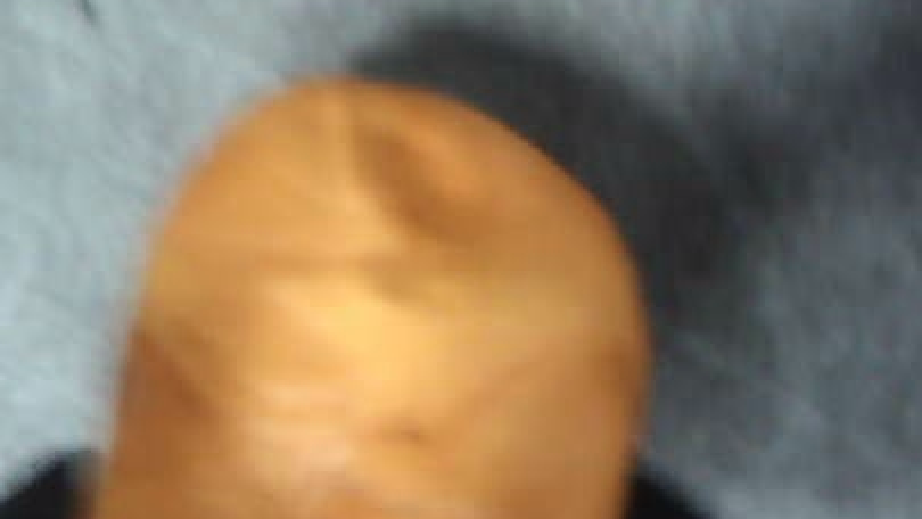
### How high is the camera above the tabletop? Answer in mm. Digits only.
126

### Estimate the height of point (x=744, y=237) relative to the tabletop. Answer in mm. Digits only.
0

